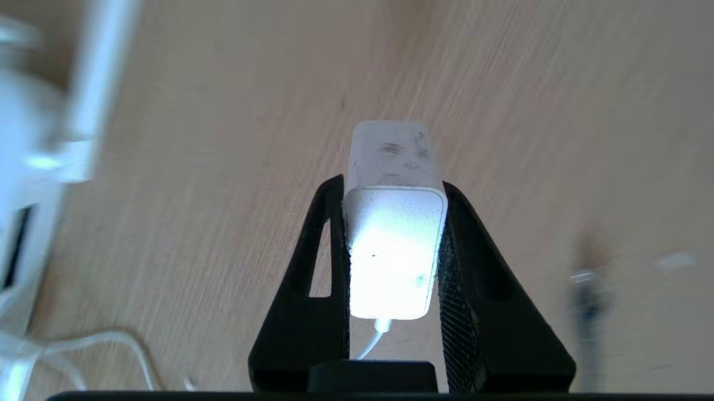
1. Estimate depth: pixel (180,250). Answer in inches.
About 8.3 inches.
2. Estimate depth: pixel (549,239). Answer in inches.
About 7.8 inches.
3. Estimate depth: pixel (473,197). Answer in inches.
About 7.7 inches.
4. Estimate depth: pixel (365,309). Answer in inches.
About 4.8 inches.
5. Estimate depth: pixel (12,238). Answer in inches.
About 7.5 inches.
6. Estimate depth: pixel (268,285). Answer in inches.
About 8.4 inches.
